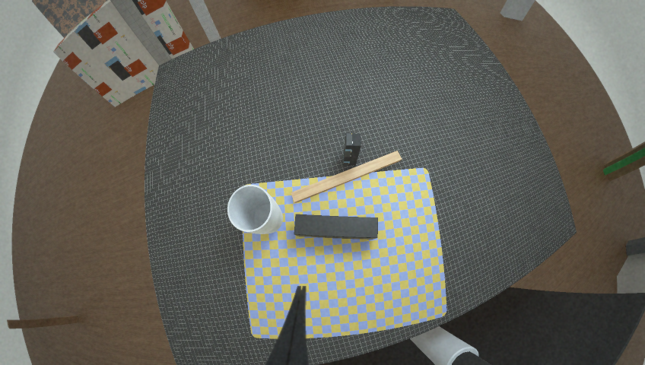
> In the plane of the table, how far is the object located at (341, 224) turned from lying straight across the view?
3 deg
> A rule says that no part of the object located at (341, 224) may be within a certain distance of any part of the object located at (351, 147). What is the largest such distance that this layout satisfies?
4.7 inches
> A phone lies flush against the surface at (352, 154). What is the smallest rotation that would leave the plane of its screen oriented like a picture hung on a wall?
0 deg
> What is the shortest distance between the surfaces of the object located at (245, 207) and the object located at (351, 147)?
6.2 inches
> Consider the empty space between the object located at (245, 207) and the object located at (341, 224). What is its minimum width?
1.1 inches
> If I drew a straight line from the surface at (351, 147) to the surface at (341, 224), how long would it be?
5.5 inches
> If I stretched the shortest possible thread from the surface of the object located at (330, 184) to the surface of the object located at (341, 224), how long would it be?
1.3 inches
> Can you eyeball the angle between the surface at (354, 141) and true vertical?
90 deg
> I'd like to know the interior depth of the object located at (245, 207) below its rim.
4.6 inches
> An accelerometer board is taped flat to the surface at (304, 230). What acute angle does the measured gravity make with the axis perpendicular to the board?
0 deg
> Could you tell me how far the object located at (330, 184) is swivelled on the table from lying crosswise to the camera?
22 deg
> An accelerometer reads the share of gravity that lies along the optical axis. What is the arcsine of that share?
73 deg
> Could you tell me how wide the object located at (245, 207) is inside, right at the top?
2.8 inches
